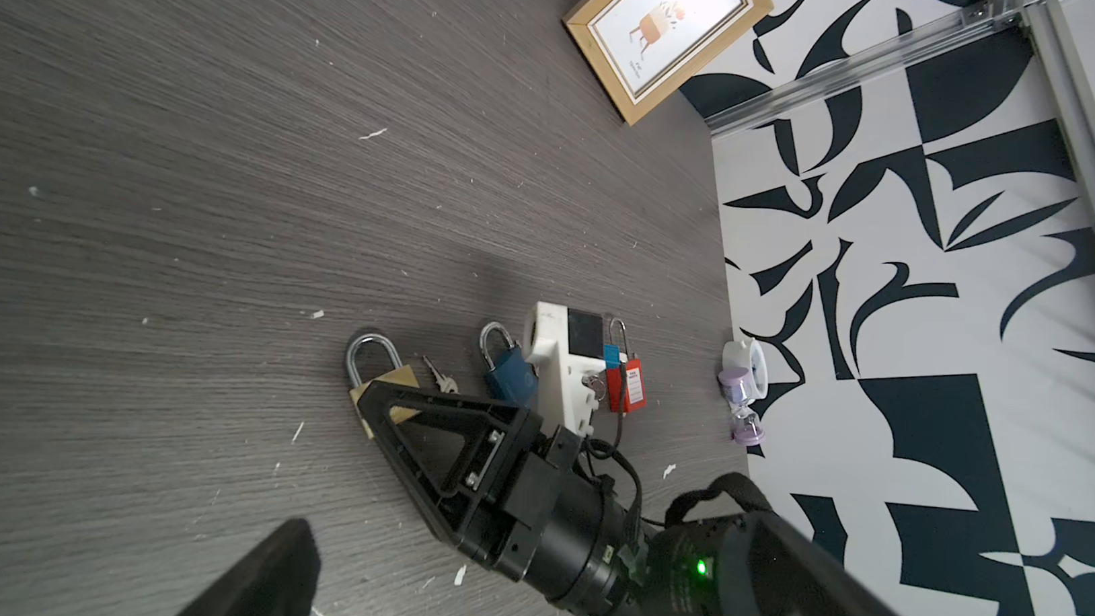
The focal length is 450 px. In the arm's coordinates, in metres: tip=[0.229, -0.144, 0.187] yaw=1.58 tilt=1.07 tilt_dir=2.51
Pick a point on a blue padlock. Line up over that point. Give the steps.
Blue padlock: at (510, 378)
Going straight down, the gripper lands at: (237, 496)
Error right in the image ≈ 0.164 m
Error up in the image ≈ 0.064 m
Image right, in the arm's axes = (cos(yaw), sin(yaw)) = (cos(1.58), sin(1.58)) = (-0.009, 1.000)
Image up, in the arm's axes = (-sin(yaw), cos(yaw)) = (-1.000, -0.009)
Move = error right * image right + error up * image up = 0.164 * (-0.009, 1.000) + 0.064 * (-1.000, -0.009) = (-0.065, 0.163) m
Goal = tip + move = (0.229, -0.144) + (-0.065, 0.163) = (0.164, 0.019) m
Length of the move = sqrt((-0.065)^2 + 0.163^2) = 0.175 m
Lined up before the move (within 0.02 m)? 0.175 >= 0.02, so no
